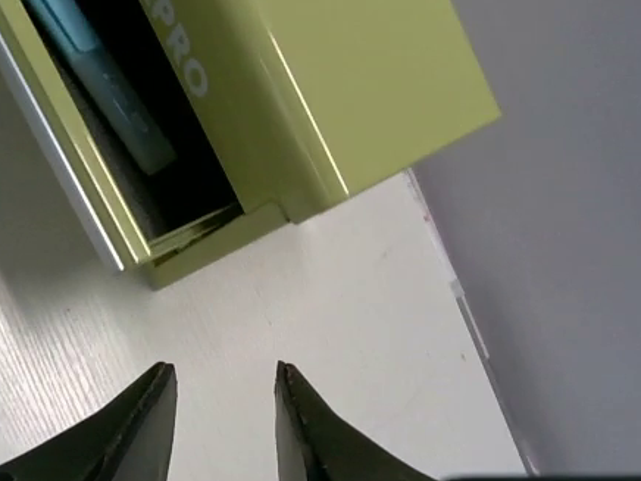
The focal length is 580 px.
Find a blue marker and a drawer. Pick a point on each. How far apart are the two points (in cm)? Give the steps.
Blue marker: pixel (53, 8), depth ≈ 30.7 cm
Drawer: pixel (299, 75), depth ≈ 24.5 cm
Offset across the image ≈ 14.1 cm
Depth offset = 30.7 − 24.5 = 6.2 cm
Distance = √(offset across the image² + depth offset²) = √(14.1² + 6.2²) = 15.4 cm
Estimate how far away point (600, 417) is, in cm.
54.3
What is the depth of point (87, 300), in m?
0.39
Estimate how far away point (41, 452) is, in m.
0.09
